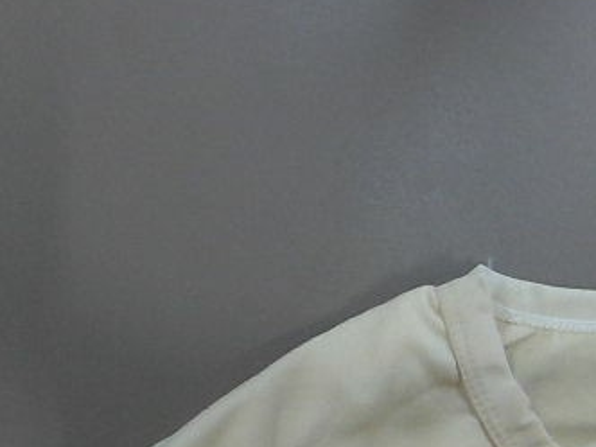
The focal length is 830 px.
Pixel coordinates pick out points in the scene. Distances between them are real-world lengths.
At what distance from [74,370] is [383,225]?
115 mm

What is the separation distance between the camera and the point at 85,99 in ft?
0.913

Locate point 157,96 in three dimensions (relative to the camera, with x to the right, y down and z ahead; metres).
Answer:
(-0.049, -0.044, 0.285)

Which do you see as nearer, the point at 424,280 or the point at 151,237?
the point at 151,237

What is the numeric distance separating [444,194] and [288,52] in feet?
0.251

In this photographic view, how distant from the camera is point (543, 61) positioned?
331mm

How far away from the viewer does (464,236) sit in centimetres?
30.1

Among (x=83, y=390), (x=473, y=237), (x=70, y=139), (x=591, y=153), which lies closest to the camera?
(x=83, y=390)

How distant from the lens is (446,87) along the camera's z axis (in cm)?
31.6

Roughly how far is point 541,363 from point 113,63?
0.180m

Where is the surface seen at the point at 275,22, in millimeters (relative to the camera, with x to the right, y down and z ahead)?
(-8, -74, 305)

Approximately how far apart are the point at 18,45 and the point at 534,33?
0.648ft

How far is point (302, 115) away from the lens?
0.298m

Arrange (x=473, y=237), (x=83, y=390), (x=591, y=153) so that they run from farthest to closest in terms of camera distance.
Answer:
1. (x=591, y=153)
2. (x=473, y=237)
3. (x=83, y=390)

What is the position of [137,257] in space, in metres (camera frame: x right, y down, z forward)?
(-0.052, 0.011, 0.268)

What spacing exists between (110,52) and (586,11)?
19.4cm

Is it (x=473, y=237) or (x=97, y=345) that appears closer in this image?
(x=97, y=345)

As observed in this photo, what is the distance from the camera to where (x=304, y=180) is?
29.1 centimetres

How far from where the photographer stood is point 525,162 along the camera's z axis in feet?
1.037

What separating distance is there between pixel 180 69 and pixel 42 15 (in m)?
0.051

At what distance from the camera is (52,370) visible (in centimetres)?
25.2

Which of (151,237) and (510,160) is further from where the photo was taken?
(510,160)

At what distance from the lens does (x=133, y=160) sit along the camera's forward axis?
10.89 inches
